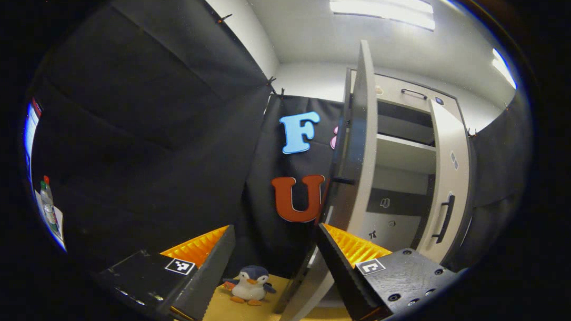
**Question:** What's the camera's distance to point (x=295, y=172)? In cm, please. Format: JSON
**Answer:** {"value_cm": 104.8}

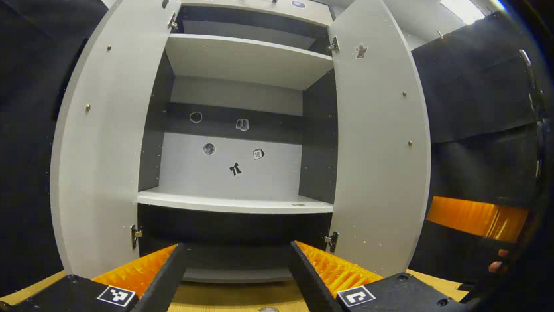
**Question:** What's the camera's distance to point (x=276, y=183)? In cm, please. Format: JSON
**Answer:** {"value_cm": 73.2}

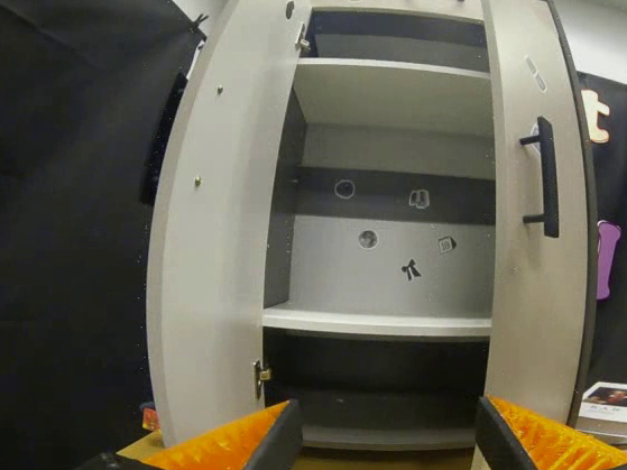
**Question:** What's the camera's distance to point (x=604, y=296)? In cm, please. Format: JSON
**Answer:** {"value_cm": 87.4}

